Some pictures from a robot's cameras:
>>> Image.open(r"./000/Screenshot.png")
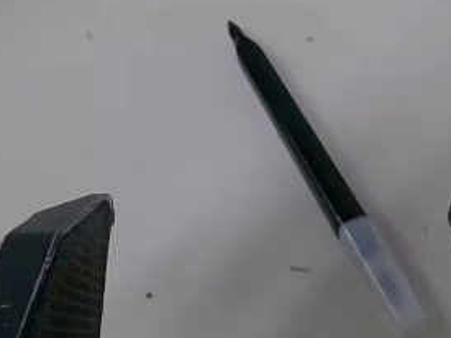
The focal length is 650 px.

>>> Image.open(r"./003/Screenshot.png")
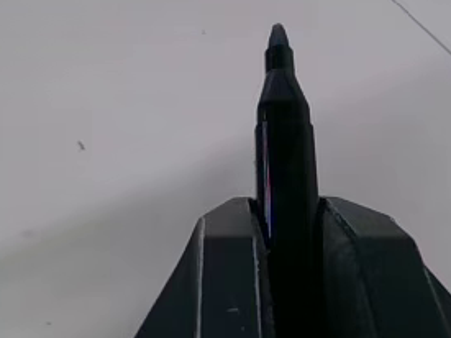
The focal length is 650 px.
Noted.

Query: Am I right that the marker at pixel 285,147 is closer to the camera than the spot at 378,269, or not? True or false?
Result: False
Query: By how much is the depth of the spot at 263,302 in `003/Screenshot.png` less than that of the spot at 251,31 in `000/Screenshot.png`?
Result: 7.7 inches
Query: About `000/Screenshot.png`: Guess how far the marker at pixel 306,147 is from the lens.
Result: Around 8.2 inches
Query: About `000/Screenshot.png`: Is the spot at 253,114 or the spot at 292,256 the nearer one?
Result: The spot at 292,256
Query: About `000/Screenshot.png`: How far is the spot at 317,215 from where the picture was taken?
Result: Around 8.0 inches
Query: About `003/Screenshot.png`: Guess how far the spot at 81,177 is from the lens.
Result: Around 8.3 inches
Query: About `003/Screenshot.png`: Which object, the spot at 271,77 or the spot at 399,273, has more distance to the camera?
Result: The spot at 271,77
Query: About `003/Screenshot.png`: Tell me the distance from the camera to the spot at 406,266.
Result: Around 2.8 inches
